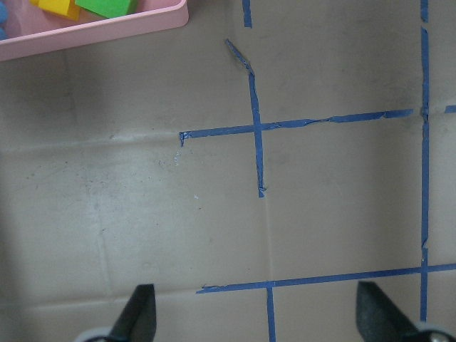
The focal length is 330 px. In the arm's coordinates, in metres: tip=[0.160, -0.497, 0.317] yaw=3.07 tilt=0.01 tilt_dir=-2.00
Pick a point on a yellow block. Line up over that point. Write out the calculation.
Yellow block: pixel (64, 11)
Spot straight below the gripper: (237, 187)
Error right in the image ≈ -0.214 m
Error up in the image ≈ 0.237 m
Image right, in the arm's axes = (cos(yaw), sin(yaw)) = (cos(3.07), sin(3.07)) = (-0.997, 0.072)
Image up, in the arm's axes = (-sin(yaw), cos(yaw)) = (-0.072, -0.997)
Move = error right · image right + error up · image up = -0.214 · (-0.997, 0.072) + 0.237 · (-0.072, -0.997) = (0.196, -0.252) m
Target = tip + move = (0.160, -0.497) + (0.196, -0.252) = (0.356, -0.749) m
Length of the move = √(0.196² + (-0.252)²) = 0.319 m
Lined up to begin with (within 0.02 m)? 0.319 ≥ 0.02, so no
